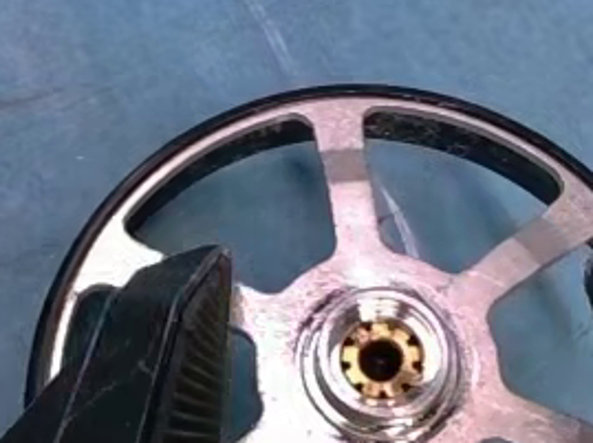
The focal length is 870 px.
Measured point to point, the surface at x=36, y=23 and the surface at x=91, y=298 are 5 cm apart.
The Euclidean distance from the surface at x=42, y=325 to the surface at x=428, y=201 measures 7 cm.
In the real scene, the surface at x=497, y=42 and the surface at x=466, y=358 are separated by 8 cm, point to point.
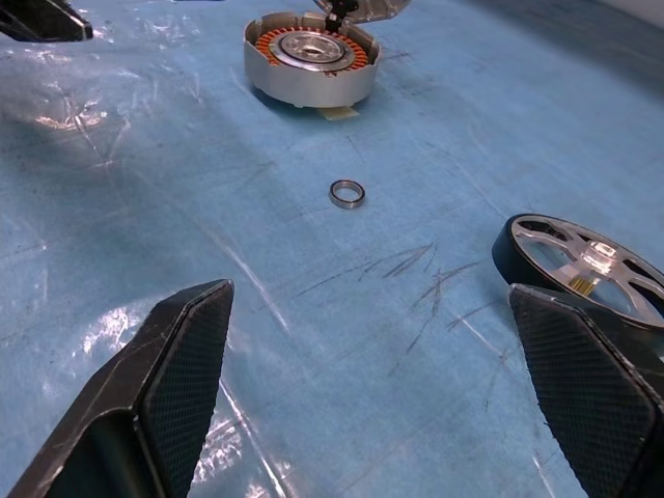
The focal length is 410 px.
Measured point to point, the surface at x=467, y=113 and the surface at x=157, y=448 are 31 cm apart.
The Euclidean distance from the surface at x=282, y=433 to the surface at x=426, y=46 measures 36 cm.
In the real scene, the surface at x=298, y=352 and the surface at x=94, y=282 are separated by 9 cm, point to point.
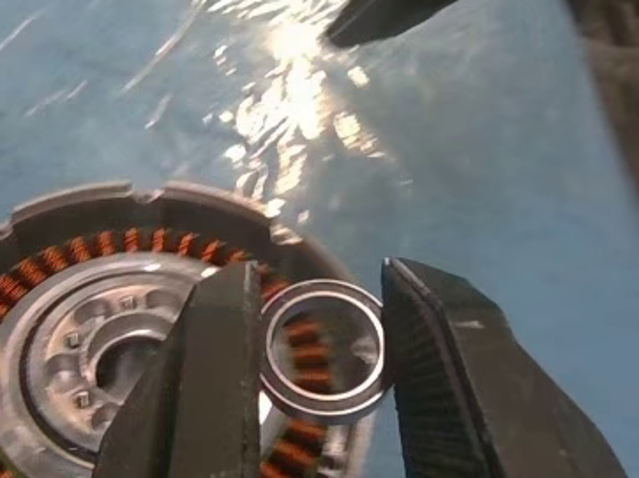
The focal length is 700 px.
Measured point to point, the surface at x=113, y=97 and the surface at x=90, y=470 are 15 cm apart.
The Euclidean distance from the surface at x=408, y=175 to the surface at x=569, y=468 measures 17 cm.
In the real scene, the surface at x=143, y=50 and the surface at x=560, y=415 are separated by 23 cm, point to point.
